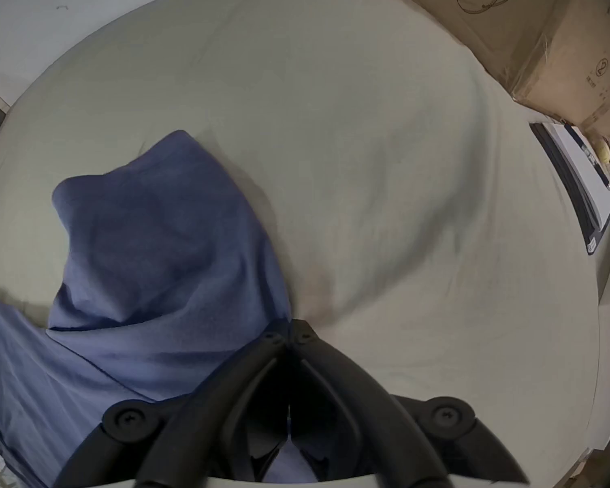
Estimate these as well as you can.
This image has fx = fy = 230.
the point at (107, 116) compared to the point at (318, 354), nearer: the point at (318, 354)
viewer distance to the point at (335, 209): 12.4 cm
Distance (the point at (327, 296), the point at (247, 294)): 4.1 cm
foreground pick, the point at (284, 97) vs the point at (247, 294): the point at (247, 294)
camera range to the point at (120, 203): 12.6 cm
